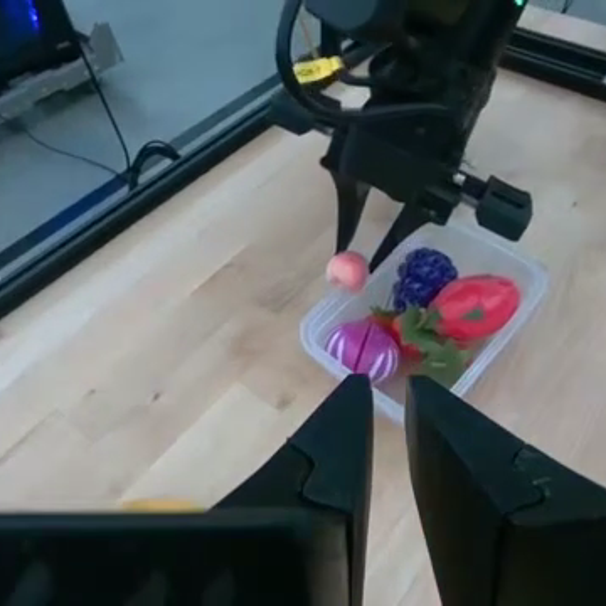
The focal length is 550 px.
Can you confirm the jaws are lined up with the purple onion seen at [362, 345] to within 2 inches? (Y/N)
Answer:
N
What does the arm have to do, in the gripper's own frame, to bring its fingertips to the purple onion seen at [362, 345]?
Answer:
right 0.1 inches, down 3.9 inches, forward 10.0 inches
